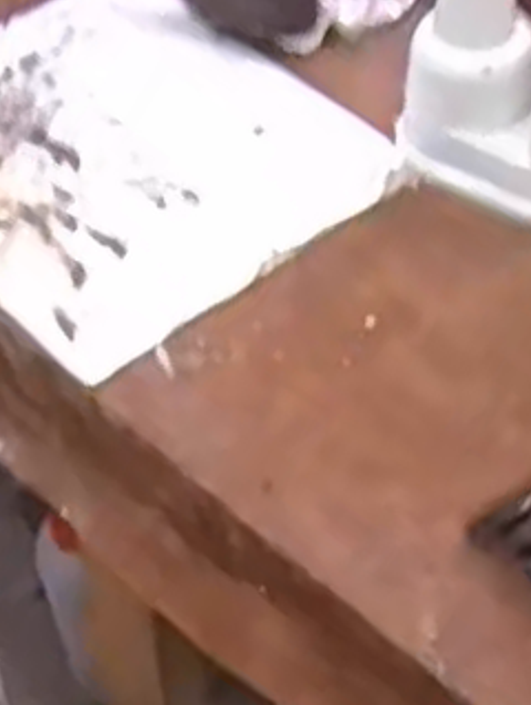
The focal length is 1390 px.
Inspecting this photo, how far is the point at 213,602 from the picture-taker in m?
0.674

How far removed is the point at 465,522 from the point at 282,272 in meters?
0.184

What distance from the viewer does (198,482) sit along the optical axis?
0.635 meters

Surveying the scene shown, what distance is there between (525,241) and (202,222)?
6.86 inches

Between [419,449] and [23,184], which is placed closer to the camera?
[419,449]

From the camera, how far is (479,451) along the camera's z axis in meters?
0.637

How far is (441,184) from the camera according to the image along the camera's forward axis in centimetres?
76.4

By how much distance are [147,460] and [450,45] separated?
0.269 meters

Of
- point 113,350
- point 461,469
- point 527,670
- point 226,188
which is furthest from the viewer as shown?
point 226,188

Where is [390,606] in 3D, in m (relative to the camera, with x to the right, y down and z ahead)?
(0.053, 0.108, 0.586)

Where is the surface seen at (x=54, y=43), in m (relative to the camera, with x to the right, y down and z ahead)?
(-0.132, -0.194, 0.880)

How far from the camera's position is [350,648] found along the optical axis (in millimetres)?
605

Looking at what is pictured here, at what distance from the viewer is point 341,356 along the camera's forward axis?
0.680 metres

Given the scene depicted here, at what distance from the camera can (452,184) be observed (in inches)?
30.09

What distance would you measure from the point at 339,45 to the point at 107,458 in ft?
1.029

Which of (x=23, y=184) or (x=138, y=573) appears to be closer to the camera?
(x=138, y=573)

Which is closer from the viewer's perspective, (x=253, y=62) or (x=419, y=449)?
(x=419, y=449)

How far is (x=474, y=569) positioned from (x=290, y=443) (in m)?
0.107

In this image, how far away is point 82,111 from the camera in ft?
2.735

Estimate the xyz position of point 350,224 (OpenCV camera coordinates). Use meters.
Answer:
(0.046, -0.069, 0.752)

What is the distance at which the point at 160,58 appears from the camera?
2.826ft

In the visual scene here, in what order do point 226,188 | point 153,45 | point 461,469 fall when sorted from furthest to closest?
point 153,45
point 226,188
point 461,469

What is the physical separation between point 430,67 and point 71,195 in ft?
0.685
